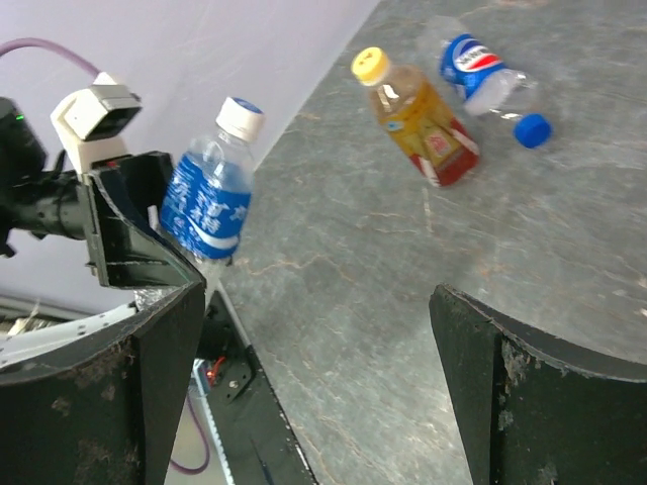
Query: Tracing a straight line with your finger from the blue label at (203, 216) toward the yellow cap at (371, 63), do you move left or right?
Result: right
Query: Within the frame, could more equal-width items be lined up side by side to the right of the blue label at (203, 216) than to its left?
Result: yes
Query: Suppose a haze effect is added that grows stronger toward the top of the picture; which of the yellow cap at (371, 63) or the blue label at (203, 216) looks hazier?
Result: the yellow cap
